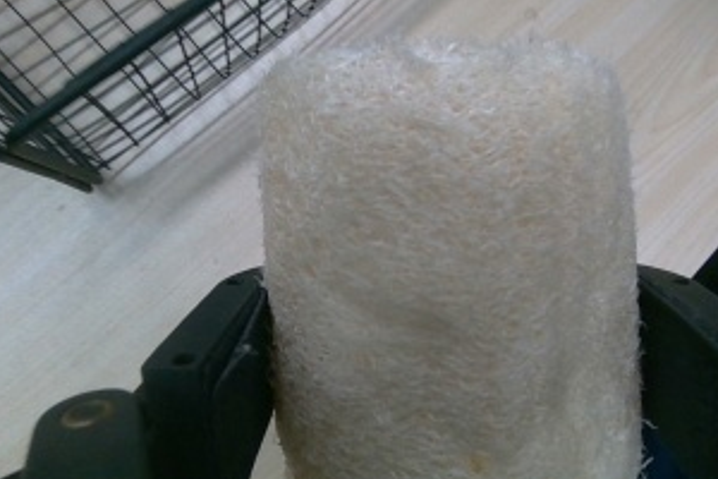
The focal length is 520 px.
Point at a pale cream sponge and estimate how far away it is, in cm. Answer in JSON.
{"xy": [448, 223], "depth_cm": 6.7}
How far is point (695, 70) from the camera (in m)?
0.26
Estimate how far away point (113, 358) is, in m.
0.19
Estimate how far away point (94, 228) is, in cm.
18.5
